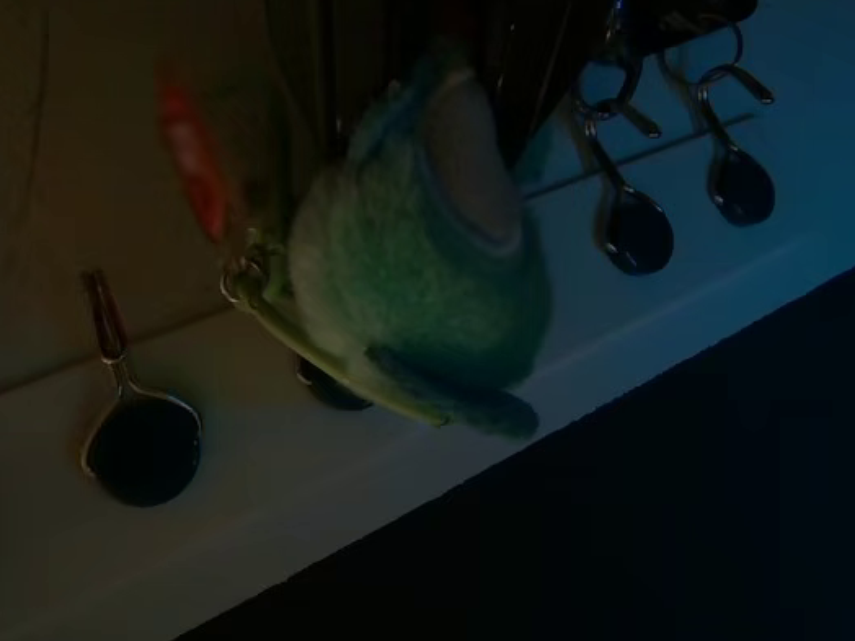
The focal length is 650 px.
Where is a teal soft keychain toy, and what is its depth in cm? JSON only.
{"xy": [415, 297], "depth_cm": 7.1}
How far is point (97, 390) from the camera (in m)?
0.113
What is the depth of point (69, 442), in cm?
11.2
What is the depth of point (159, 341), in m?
0.116
